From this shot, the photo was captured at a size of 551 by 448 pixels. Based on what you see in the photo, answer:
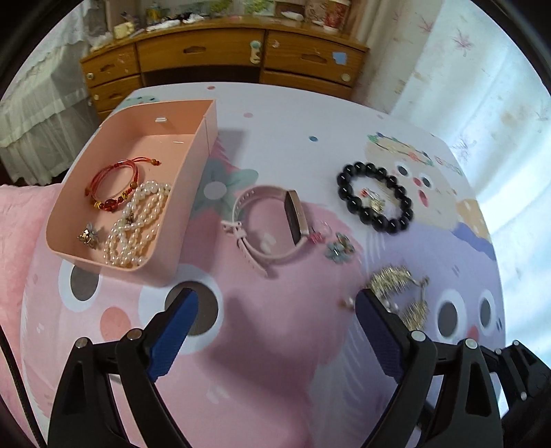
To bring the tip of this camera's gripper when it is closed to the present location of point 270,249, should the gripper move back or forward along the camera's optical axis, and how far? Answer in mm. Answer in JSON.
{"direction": "forward", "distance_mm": 37}

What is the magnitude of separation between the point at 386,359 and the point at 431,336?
0.140 m

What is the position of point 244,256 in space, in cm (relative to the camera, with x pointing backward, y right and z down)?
(-16.2, -2.3, 1.8)

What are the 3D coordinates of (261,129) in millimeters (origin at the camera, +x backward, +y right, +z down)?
(-234, -16, -126)

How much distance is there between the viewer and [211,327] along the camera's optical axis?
13.5cm

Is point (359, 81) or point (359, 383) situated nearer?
point (359, 383)

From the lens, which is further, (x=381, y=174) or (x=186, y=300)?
(x=381, y=174)

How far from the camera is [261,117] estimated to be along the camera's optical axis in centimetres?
24.6

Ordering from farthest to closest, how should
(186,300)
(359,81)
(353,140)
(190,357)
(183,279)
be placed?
1. (359,81)
2. (353,140)
3. (183,279)
4. (190,357)
5. (186,300)

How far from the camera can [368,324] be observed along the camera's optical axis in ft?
0.293

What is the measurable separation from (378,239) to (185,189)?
17.5cm

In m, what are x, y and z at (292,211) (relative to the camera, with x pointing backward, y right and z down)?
(-0.165, 0.014, -0.017)

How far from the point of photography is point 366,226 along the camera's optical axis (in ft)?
0.620

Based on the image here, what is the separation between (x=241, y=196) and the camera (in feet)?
0.558

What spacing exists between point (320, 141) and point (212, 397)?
277 millimetres

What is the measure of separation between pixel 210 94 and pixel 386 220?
0.988ft

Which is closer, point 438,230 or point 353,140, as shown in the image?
point 438,230

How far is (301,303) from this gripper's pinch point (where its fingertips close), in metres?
0.033

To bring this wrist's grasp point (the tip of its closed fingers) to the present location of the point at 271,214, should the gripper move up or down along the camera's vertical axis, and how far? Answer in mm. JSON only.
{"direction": "up", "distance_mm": 51}

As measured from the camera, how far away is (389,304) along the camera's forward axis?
154 millimetres

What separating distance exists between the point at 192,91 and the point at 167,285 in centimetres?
30.1

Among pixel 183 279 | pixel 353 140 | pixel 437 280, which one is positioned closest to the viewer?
pixel 183 279

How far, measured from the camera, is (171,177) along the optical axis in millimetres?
184

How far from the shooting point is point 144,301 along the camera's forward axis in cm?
13.4

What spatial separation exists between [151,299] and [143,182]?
117 mm

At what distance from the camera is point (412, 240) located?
19.0cm

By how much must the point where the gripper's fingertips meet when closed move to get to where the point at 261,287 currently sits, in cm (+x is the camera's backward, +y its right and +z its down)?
(-2.2, -1.0, 0.5)
